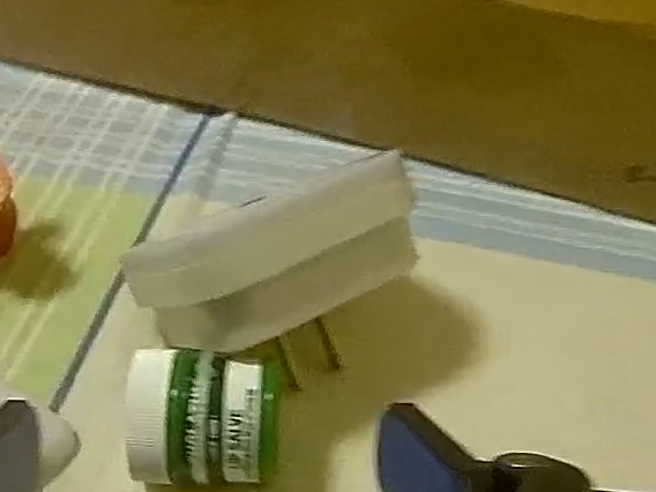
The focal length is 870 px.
Say which is nearer to the lens: the box at pixel (603, 41) or the lip salve jar.
A) the box
B) the lip salve jar
-> B
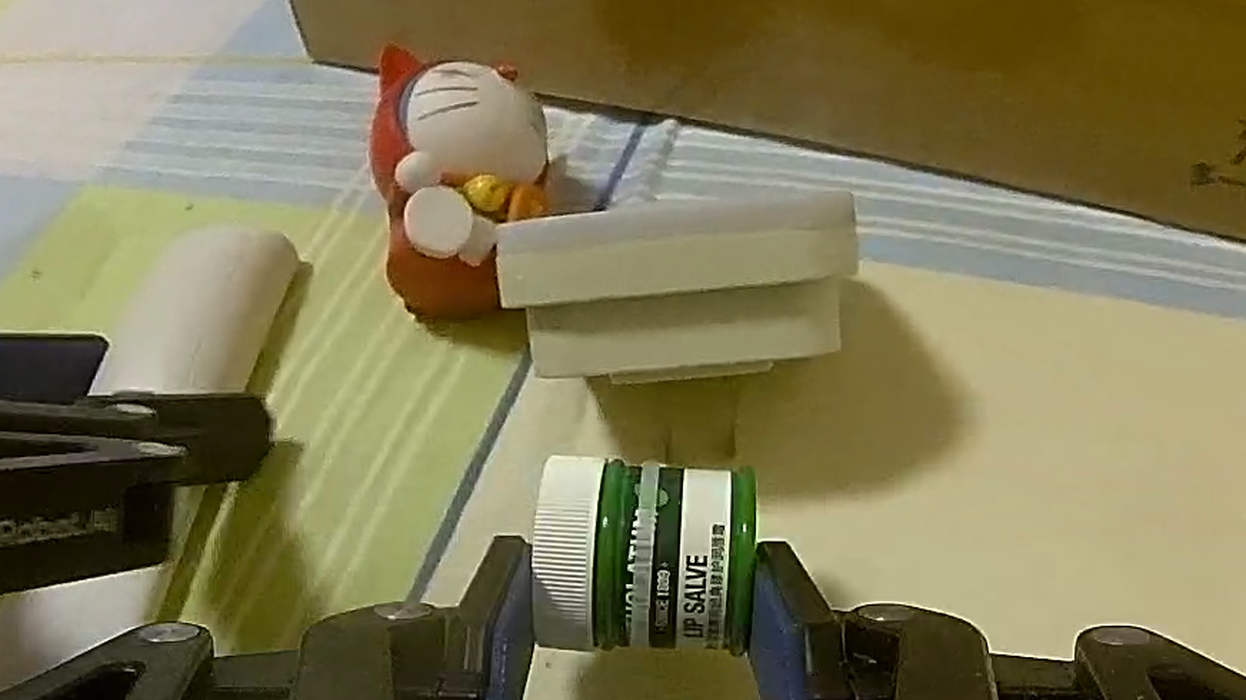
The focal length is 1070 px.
Say which is nearer to the lens: the box at pixel (1195, 40) or the lip salve jar at pixel (639, 549).
A) the lip salve jar
B) the box
-> A
